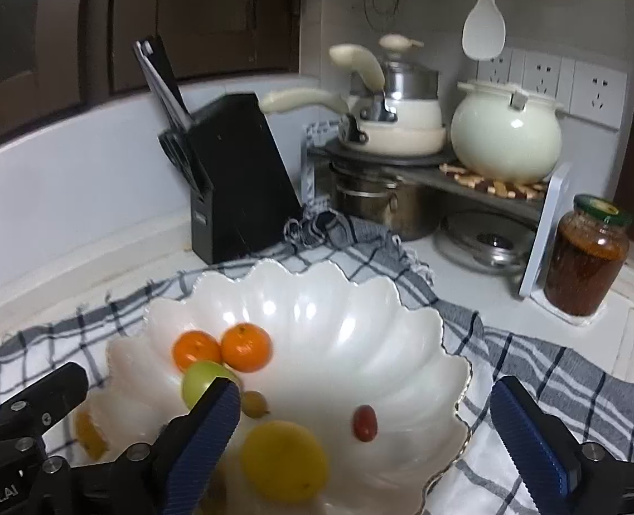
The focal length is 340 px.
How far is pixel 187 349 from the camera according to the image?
11.14 inches

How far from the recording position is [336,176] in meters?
0.538

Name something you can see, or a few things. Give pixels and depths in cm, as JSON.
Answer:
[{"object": "jar", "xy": [589, 257], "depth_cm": 31.0}, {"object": "cream kettle", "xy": [508, 135], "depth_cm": 35.6}, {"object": "yellow lemon", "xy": [285, 461], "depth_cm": 17.8}, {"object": "small red fruit", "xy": [364, 423], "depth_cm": 23.6}]

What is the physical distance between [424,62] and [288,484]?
2.205 feet

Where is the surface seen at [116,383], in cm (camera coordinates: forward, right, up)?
(23.0, -16.5, -9.5)

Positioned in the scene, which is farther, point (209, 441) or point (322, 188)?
point (322, 188)

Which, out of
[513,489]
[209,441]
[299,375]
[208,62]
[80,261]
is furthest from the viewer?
[208,62]

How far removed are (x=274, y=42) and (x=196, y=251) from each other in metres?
0.410

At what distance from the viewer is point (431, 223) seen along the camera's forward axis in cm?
53.6

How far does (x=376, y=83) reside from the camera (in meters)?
0.415

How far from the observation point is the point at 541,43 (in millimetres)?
373

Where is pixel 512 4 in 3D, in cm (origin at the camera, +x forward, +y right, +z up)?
(37.9, 29.3, 42.6)

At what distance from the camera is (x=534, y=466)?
0.063m

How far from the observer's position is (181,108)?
35.8 centimetres

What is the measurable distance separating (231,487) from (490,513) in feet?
0.622

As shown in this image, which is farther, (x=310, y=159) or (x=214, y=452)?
(x=310, y=159)

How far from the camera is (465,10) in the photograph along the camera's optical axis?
0.445 metres

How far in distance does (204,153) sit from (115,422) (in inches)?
12.29
